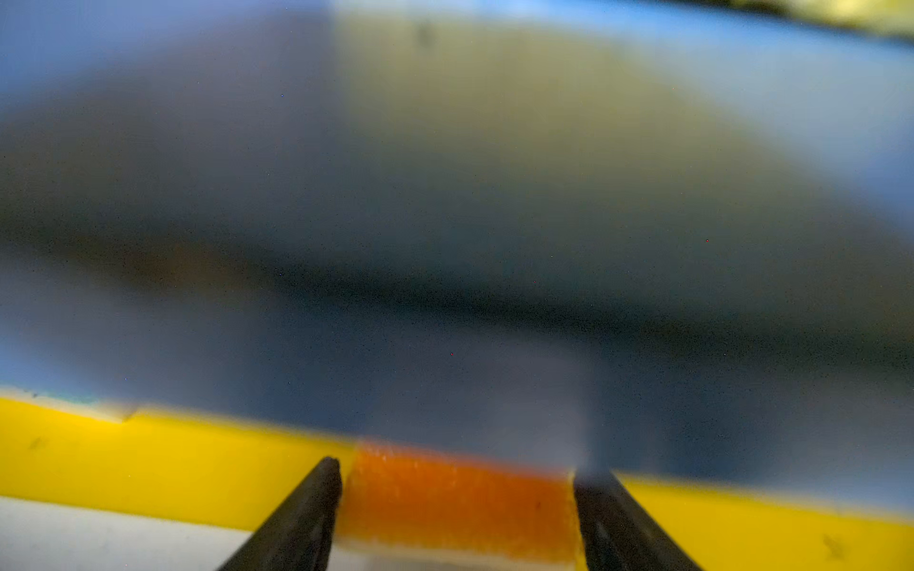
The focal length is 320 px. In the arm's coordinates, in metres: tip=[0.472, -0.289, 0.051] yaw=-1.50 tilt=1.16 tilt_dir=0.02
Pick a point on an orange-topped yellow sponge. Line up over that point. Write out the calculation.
Orange-topped yellow sponge: at (423, 504)
Where the gripper would land: (451, 467)
Error right in the picture ≈ -0.008 m
Error up in the picture ≈ -0.008 m
Picture right, in the arm's axes = (cos(yaw), sin(yaw)) = (cos(-1.50), sin(-1.50)) = (0.071, -0.997)
Picture up, in the arm's axes = (-sin(yaw), cos(yaw)) = (0.997, 0.071)
Move = error right × picture right + error up × picture up = -0.008 × (0.071, -0.997) + (-0.008) × (0.997, 0.071) = (-0.009, 0.007) m
Goal = tip + move = (0.472, -0.289) + (-0.009, 0.007) = (0.463, -0.282) m
Length of the move = √((-0.009)² + 0.007²) = 0.011 m
Lined up before moving (within 0.02 m)? 0.011 < 0.02, so yes
